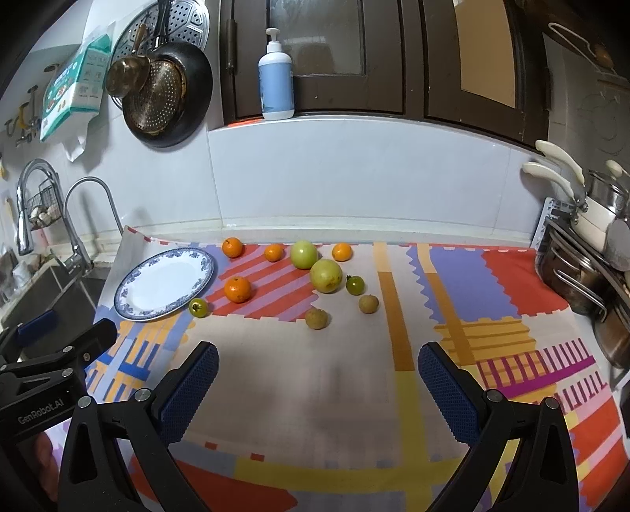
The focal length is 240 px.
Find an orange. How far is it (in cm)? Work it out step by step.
Position in the image: (237, 288)
Endpoints: (237, 276), (237, 303)
Size in the image = 303 − 276 = 27 px
Actual size ≈ 4.0 cm
Distance = focal length × actual size / size in the image = 240 × 4.0 / 27 = 35.6 cm
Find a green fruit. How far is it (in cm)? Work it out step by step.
Position in the image: (305, 255)
Endpoints: (304, 240), (304, 269)
Size in the image = 269 − 240 = 29 px
Actual size ≈ 4.8 cm
Distance = focal length × actual size / size in the image = 240 × 4.8 / 29 = 39.7 cm
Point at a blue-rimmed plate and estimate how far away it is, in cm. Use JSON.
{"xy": [167, 279], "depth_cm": 40.7}
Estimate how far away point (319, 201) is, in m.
0.444
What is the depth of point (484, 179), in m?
0.373
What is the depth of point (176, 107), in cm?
30.0
